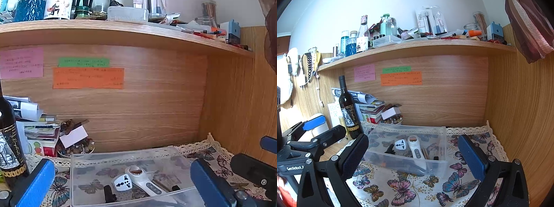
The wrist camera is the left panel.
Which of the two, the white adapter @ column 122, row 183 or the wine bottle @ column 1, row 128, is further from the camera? white adapter
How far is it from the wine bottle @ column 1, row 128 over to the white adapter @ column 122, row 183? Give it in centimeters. 26.9
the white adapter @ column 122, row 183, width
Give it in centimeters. 4.0
